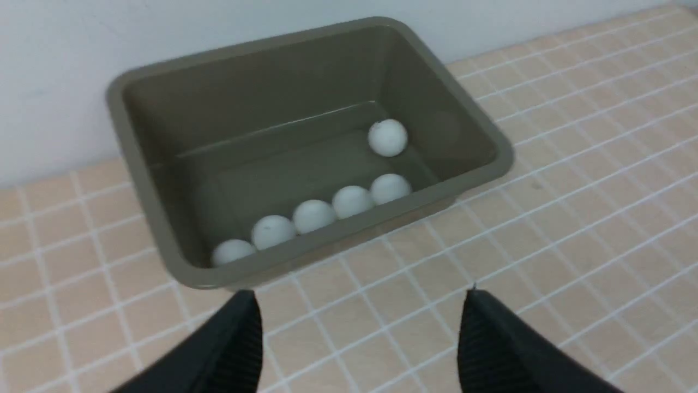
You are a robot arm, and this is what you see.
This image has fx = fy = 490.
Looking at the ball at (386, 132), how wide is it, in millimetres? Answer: 42
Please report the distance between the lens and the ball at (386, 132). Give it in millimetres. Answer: 513
